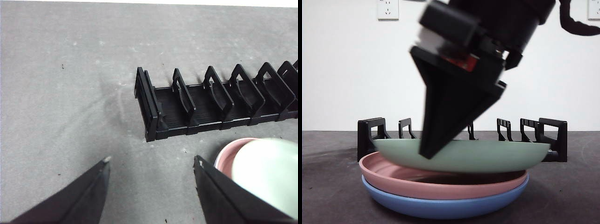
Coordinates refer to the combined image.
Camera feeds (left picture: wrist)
In this image, the black dish rack @ column 209, row 102 sits on the gripper's right.
In this image, the green plate @ column 269, row 168 sits on the gripper's right.
In the end effector frame, the vertical misalignment between the approach axis and the green plate @ column 269, row 168 is 16.3 cm down.
The approach depth from the fingertips to the green plate @ column 269, row 168 is about 22.7 cm.
The camera is separated from the black dish rack @ column 209, row 102 by 45.5 cm.
